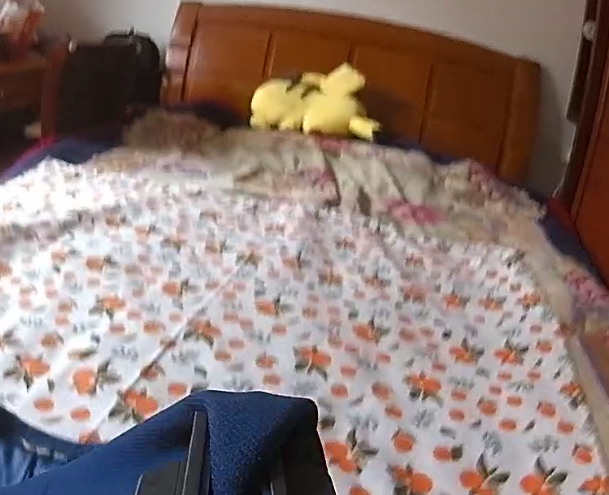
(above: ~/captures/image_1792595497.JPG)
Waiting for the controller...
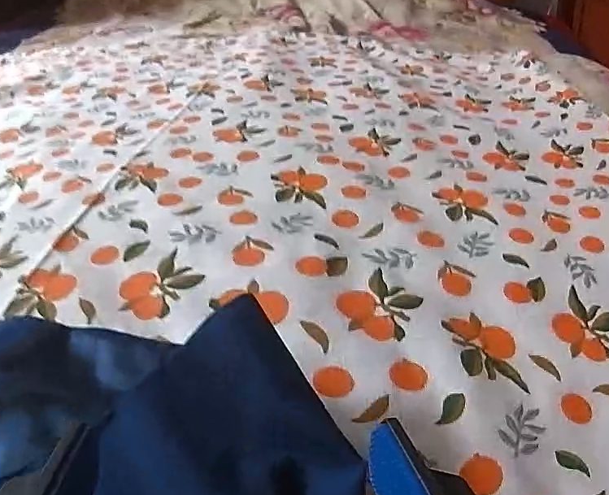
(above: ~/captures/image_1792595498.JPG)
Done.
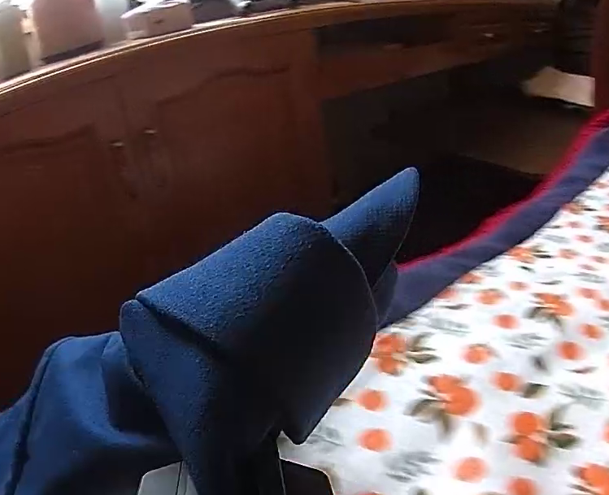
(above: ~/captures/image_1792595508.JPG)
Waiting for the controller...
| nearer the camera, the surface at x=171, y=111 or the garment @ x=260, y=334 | The garment @ x=260, y=334 |
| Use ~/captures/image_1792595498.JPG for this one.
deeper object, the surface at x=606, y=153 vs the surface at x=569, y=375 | The surface at x=606, y=153 |
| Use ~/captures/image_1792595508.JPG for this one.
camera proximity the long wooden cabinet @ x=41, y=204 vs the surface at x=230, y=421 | The surface at x=230, y=421 |
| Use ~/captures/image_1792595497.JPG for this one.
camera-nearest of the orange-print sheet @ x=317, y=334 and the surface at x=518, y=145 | The orange-print sheet @ x=317, y=334 |
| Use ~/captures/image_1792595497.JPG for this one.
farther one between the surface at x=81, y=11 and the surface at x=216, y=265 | The surface at x=81, y=11 |
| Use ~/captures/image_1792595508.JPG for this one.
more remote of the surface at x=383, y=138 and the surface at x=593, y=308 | The surface at x=383, y=138 |
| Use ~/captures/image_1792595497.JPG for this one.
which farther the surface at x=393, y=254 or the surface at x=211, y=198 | The surface at x=211, y=198 |
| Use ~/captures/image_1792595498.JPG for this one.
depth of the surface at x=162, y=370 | 0.19 metres |
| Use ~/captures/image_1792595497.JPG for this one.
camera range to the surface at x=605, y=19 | 1.30 metres |
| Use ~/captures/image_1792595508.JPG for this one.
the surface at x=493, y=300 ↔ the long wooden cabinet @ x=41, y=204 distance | 0.64 metres |
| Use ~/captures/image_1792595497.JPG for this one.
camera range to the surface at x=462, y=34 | 1.84 metres |
